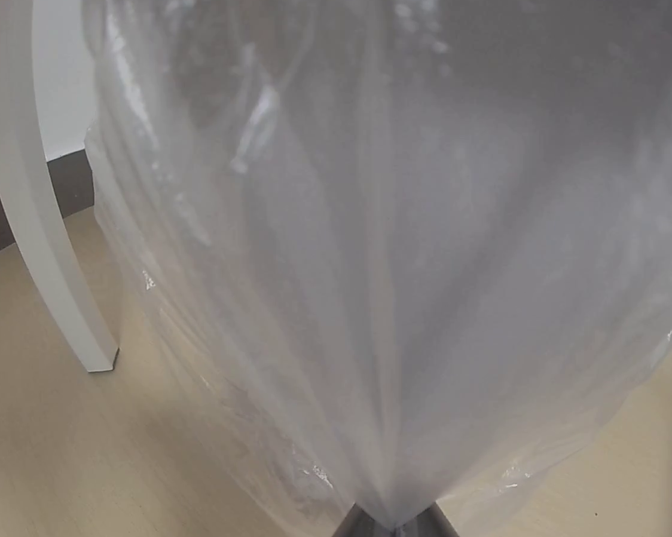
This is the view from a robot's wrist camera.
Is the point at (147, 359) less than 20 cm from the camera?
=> nope
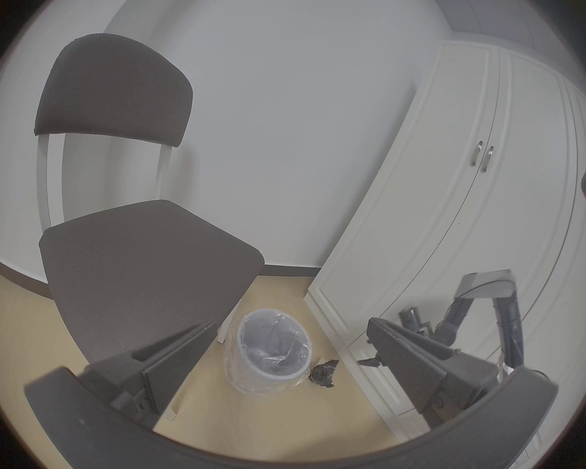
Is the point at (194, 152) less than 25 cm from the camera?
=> nope
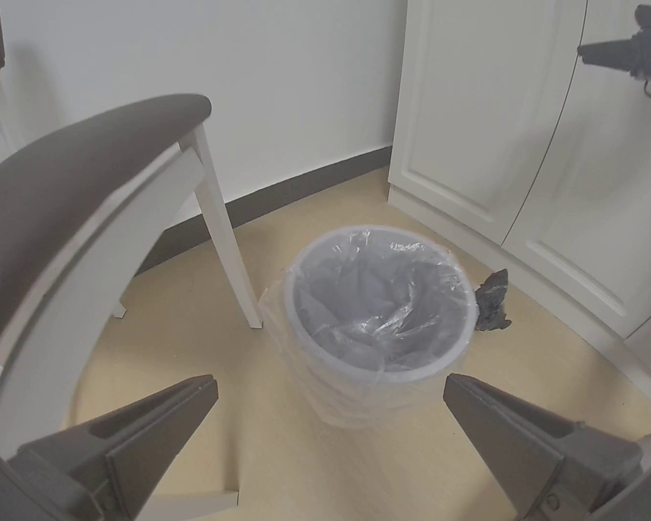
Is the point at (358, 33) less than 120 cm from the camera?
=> yep
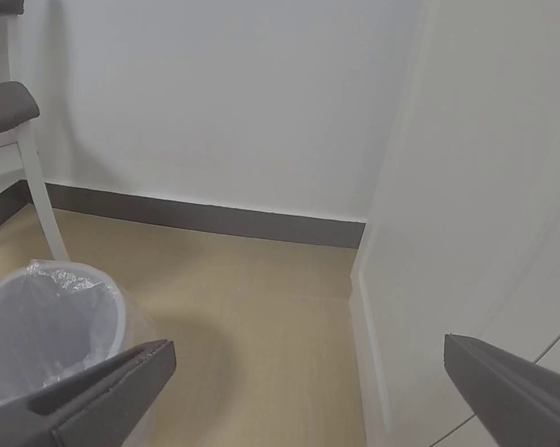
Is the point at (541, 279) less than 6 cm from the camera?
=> nope
